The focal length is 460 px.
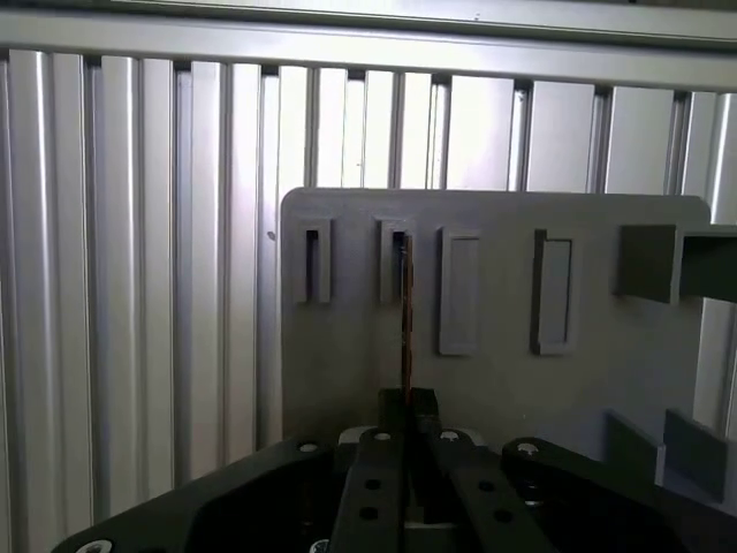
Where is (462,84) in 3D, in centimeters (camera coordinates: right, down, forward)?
(4.4, -9.2, 21.2)

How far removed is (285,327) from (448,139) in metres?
0.117

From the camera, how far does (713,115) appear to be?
0.722 feet

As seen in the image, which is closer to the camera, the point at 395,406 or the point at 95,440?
the point at 395,406

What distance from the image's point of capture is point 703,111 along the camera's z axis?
0.219 meters

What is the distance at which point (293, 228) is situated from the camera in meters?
0.191

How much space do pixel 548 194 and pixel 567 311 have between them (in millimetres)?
55

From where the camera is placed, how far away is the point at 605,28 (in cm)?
21.0

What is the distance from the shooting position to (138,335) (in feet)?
0.711

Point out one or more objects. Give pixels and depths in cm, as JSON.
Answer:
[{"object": "slotted holder block", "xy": [394, 263], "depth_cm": 20.5}]

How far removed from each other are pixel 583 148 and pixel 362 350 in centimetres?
14.3

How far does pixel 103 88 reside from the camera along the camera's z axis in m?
0.207

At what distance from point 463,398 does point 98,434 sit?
0.180 metres

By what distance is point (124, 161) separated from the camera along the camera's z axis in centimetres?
20.8

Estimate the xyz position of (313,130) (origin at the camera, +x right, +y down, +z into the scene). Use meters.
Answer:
(-0.026, -0.070, 0.212)

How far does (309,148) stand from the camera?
212 mm

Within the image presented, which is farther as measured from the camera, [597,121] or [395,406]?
[597,121]
